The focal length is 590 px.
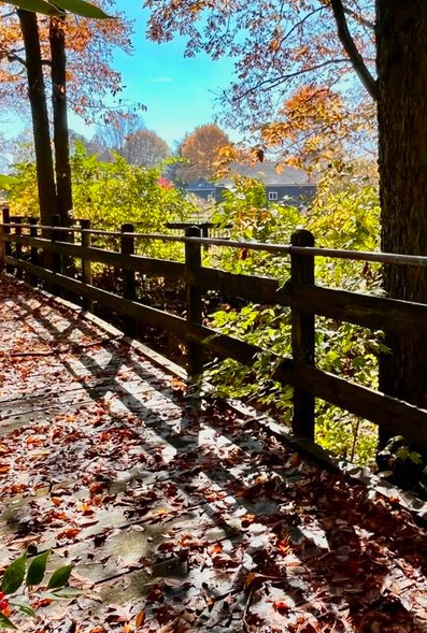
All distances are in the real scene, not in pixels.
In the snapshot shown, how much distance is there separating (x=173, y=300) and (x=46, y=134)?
5014mm

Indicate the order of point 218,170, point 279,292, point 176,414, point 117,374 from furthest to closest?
point 218,170, point 117,374, point 176,414, point 279,292

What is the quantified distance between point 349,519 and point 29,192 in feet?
41.5

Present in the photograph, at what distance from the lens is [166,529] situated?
2.62 m

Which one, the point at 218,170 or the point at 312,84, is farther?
the point at 312,84

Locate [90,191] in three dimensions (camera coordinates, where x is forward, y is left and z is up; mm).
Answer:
(10997, 2316, 2355)

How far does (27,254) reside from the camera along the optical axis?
1270 centimetres

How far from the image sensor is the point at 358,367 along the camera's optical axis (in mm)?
3259

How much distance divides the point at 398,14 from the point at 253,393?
2460mm

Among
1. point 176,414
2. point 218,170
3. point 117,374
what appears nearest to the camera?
point 176,414

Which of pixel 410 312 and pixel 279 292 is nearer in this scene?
pixel 410 312

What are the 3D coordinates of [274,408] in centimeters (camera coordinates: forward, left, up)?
(501, -52, -79)

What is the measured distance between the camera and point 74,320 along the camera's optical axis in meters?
7.48

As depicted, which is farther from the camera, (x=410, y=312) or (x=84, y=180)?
(x=84, y=180)

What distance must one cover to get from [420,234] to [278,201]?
273 cm

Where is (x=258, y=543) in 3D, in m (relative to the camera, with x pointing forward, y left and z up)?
(2.49, -0.19, -0.97)

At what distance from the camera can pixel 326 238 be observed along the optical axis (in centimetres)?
445

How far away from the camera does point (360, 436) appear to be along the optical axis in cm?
381

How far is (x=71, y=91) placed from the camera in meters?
16.1

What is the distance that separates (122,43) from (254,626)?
54.5 feet

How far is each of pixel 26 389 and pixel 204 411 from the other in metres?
1.60

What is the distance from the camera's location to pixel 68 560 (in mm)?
2373

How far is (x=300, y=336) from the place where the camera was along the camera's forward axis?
334 cm
